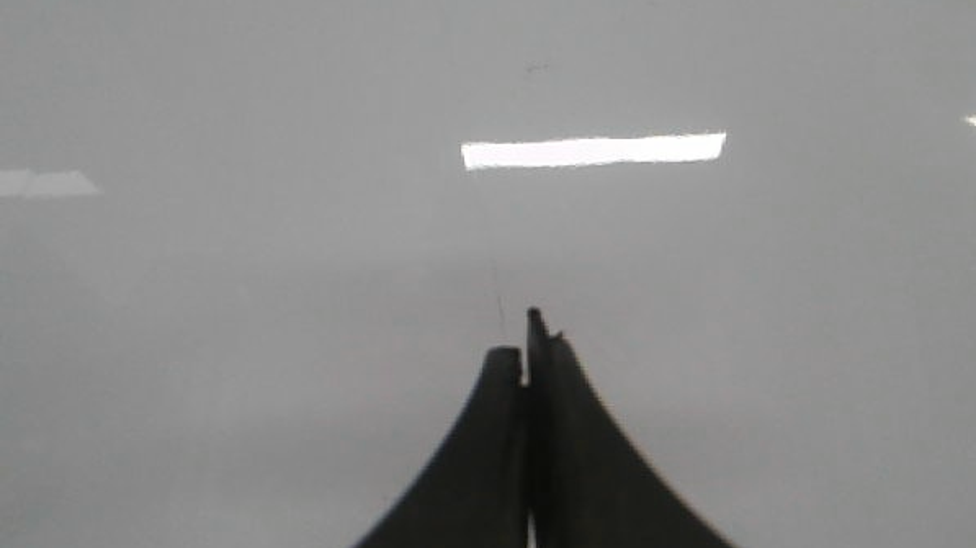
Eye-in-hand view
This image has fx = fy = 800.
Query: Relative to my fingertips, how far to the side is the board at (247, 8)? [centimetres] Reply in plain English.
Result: Relative to the jaws, the side-to-side position of the board at (247, 8) is 11.2 cm left.
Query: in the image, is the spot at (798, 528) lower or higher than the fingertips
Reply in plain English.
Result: The spot at (798, 528) is lower in the image.
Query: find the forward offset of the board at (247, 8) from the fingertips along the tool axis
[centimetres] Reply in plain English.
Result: Looking down the gripper's axis, the fingertips are behind the board at (247, 8) by 22.7 cm.
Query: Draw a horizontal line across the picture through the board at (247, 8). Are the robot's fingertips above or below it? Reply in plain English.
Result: In the picture, the robot's fingertips are below the board at (247, 8).
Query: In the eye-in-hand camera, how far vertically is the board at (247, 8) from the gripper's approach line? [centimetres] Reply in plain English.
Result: In the end effector frame, the vertical misalignment between the approach axis and the board at (247, 8) is 2.4 cm up.
